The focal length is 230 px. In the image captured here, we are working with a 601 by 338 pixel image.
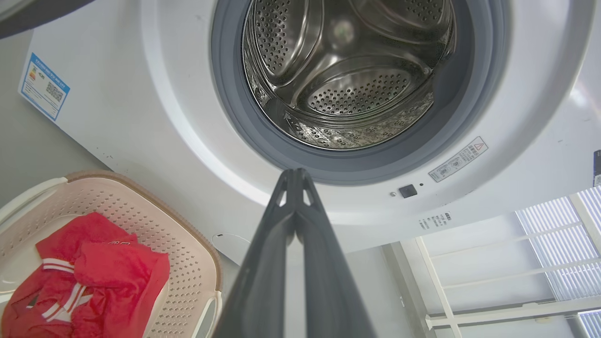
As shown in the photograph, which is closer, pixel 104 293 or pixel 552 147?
pixel 552 147

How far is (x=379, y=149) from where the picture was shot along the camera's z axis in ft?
1.28

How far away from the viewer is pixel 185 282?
0.45m

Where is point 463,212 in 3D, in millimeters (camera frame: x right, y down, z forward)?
(257, 78, 355)

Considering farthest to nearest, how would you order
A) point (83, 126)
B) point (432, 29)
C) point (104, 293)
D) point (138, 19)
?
point (432, 29)
point (83, 126)
point (104, 293)
point (138, 19)

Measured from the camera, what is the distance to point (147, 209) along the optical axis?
0.39 m

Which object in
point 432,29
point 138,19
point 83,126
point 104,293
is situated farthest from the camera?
point 432,29

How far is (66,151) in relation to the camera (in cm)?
42.1

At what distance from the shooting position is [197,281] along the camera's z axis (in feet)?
1.42

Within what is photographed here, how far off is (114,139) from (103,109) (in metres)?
0.06

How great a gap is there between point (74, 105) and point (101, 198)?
0.517 ft

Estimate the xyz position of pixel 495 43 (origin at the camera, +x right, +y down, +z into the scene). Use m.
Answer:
(0.207, -0.126, 0.233)

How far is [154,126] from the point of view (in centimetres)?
35.7

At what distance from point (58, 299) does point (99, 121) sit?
0.879ft

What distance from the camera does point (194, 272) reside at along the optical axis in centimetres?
44.3

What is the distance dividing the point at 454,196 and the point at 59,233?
61.1 centimetres

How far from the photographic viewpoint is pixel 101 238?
37.3 cm

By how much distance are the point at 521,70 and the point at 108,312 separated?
610mm

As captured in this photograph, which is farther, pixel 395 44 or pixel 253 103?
pixel 395 44

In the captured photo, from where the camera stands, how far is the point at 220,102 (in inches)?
13.27

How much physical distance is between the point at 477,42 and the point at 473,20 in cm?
2.3

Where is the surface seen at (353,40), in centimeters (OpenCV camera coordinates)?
(14.2, -31.6, 59.2)

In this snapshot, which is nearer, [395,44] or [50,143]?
[50,143]
